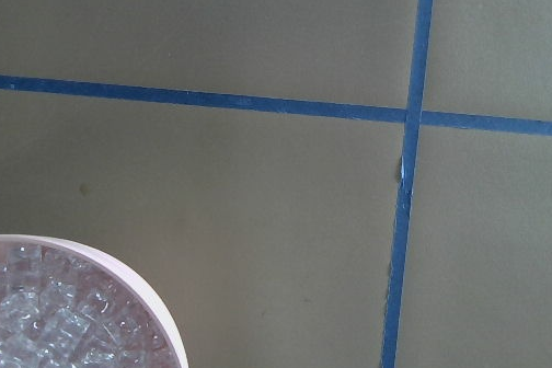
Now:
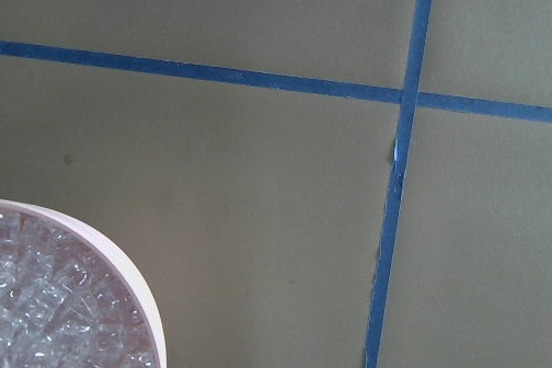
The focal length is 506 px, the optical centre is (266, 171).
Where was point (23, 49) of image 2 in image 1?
[36, 85]
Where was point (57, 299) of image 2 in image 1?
[81, 328]
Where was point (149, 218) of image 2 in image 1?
[165, 244]
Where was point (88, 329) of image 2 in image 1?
[111, 356]
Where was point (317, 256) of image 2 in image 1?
[330, 274]
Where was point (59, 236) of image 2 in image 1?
[80, 265]
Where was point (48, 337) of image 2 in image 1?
[73, 366]
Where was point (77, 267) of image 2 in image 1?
[98, 296]
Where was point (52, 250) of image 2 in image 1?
[73, 280]
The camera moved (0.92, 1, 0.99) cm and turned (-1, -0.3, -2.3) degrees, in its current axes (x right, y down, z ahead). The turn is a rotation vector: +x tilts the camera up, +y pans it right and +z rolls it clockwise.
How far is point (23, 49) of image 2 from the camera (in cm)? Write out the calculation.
Match in image 1: (36, 85)
Lens distortion: small
With the camera's turn undone = (36, 85) rotated by (1, 0.3, 2.3) degrees = (42, 67)
Disparity in x = 42 - 23 = 19 px
Pixels from centre = 42 - 266 = -224 px
Depth = (focal length × move right - pixels from centre × move ahead) / disparity = (506 × 0.92 - (-224) × 0.99) / 19 = (465.52 - (-221.76)) / 19 = 687.28 / 19 = 36.2 cm
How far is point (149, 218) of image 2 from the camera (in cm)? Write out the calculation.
Match in image 1: (165, 244)
Lens distortion: small
With the camera's turn undone = (165, 244) rotated by (1, 0.3, 2.3) degrees = (165, 231)
Disparity in x = 165 - 149 = 16 px
Pixels from centre = 165 - 266 = -101 px
Depth = (focal length × move right - pixels from centre × move ahead) / disparity = (506 × 0.92 - (-101) × 0.99) / 16 = (465.52 - (-99.99)) / 16 = 565.51 / 16 = 35.3 cm
